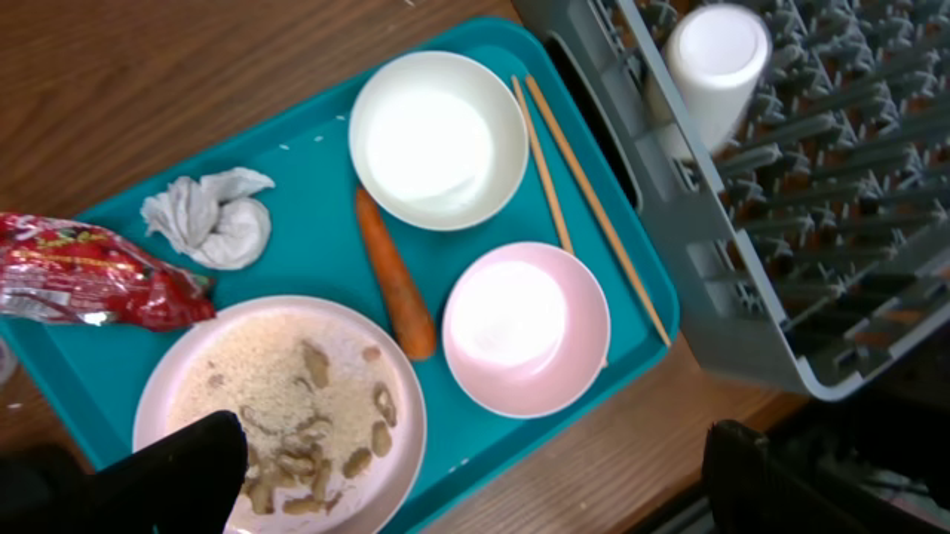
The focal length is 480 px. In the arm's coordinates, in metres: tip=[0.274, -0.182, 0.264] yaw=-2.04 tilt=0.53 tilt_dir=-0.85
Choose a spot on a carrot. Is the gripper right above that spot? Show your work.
Carrot: pixel (410, 318)
Where the gripper would land: (399, 328)
Error right in the image: about 0.008 m
Error up in the image: about 0.007 m
Image right, in the arm's axes = (cos(yaw), sin(yaw)) = (cos(-2.04), sin(-2.04)) = (-0.452, -0.892)
Image up, in the arm's axes = (-sin(yaw), cos(yaw)) = (0.892, -0.452)
Move = error right * image right + error up * image up = 0.008 * (-0.452, -0.892) + 0.007 * (0.892, -0.452) = (0.003, -0.010) m
New position = tip + move = (0.274, -0.182) + (0.003, -0.010) = (0.277, -0.192) m
Distance to move = sqrt(0.003^2 + (-0.010)^2) = 0.010 m
Lined up (within 0.02 m)? 0.010 < 0.02, so yes
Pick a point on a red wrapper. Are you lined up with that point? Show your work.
Red wrapper: pixel (80, 276)
Where the gripper would land: (399, 328)
Error right in the image: about -0.197 m
Error up in the image: about 0.032 m
Image right, in the arm's axes = (cos(yaw), sin(yaw)) = (cos(-2.04), sin(-2.04)) = (-0.452, -0.892)
Image up, in the arm's axes = (-sin(yaw), cos(yaw)) = (0.892, -0.452)
Move = error right * image right + error up * image up = -0.197 * (-0.452, -0.892) + 0.032 * (0.892, -0.452) = (0.118, 0.161) m
New position = tip + move = (0.274, -0.182) + (0.118, 0.161) = (0.392, -0.021) m
Distance to move = sqrt(0.118^2 + 0.161^2) = 0.200 m
Lined up (within 0.02 m)? 0.200 >= 0.02, so no
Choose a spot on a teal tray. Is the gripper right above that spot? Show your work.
Teal tray: pixel (91, 364)
Where the gripper would land: (399, 328)
Error right in the image: about -0.201 m
Error up in the image: about -0.026 m
Image right, in the arm's axes = (cos(yaw), sin(yaw)) = (cos(-2.04), sin(-2.04)) = (-0.452, -0.892)
Image up, in the arm's axes = (-sin(yaw), cos(yaw)) = (0.892, -0.452)
Move = error right * image right + error up * image up = -0.201 * (-0.452, -0.892) + (-0.026) * (0.892, -0.452) = (0.068, 0.191) m
New position = tip + move = (0.274, -0.182) + (0.068, 0.191) = (0.342, 0.009) m
Distance to move = sqrt(0.068^2 + 0.191^2) = 0.203 m
Lined up (within 0.02 m)? 0.203 >= 0.02, so no
